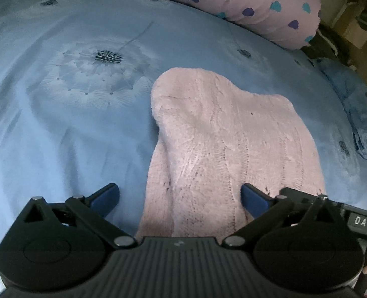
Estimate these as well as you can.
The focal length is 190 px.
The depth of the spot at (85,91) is 204 millimetres.
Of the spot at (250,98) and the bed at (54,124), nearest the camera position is the bed at (54,124).
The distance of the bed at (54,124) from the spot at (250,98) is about 231 millimetres.
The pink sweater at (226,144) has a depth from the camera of 155 millimetres.
